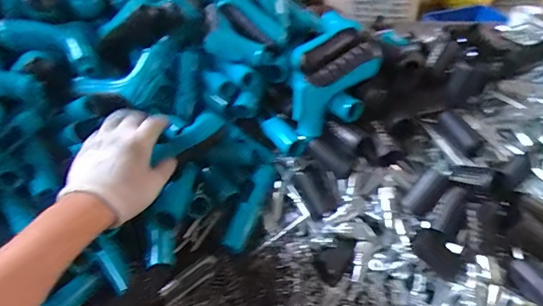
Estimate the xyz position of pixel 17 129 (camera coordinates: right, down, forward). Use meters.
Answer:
(-0.308, -0.029, 0.499)

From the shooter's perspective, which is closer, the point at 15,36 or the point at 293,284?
the point at 293,284

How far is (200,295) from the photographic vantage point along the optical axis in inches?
19.65

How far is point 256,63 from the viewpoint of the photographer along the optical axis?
0.541 meters

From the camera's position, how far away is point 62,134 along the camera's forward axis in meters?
0.520

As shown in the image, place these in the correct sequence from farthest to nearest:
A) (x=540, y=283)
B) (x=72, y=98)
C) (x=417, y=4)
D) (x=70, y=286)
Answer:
(x=417, y=4), (x=72, y=98), (x=70, y=286), (x=540, y=283)

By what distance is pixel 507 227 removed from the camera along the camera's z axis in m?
0.436

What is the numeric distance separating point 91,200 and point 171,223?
0.117m

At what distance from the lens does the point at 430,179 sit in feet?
1.599

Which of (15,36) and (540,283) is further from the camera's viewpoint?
(15,36)

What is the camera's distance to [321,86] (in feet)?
1.636

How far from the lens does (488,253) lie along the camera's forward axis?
0.446 m

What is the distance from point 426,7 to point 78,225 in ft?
8.180

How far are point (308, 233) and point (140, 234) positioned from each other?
21.1 centimetres

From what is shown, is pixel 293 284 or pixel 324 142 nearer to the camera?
pixel 293 284

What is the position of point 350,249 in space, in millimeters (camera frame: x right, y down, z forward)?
(99, 120, 492)

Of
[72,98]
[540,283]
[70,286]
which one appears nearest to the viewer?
[540,283]

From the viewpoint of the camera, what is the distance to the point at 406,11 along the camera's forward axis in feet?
7.677

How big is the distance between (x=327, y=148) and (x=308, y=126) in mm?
40

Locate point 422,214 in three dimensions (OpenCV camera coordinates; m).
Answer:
(0.197, 0.080, 0.510)

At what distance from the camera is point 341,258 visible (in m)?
0.488

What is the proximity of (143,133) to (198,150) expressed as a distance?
96mm

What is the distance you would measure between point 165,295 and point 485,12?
2.477 meters
